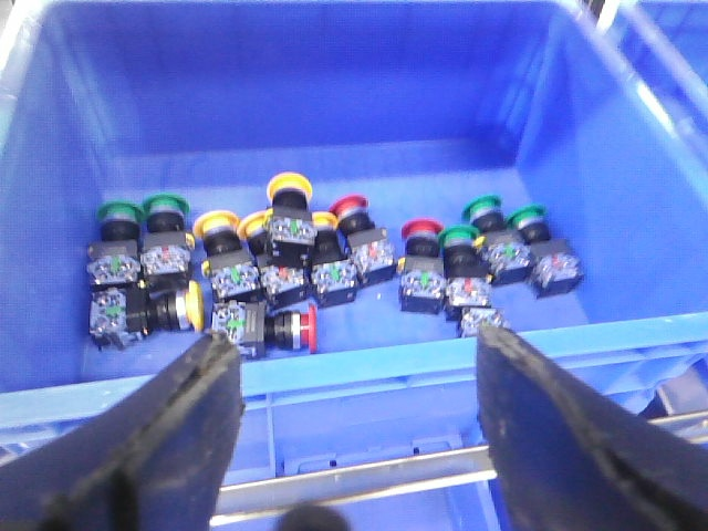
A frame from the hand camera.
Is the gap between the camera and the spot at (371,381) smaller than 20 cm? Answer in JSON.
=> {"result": false}
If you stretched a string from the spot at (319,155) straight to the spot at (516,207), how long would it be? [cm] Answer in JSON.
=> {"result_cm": 19.8}
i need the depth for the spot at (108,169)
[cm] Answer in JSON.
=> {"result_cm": 49.0}
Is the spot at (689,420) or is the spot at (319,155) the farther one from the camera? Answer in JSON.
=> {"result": "spot at (319,155)"}
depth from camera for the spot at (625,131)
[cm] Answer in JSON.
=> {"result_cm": 39.5}
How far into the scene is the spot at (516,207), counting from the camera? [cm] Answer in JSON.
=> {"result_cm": 52.6}
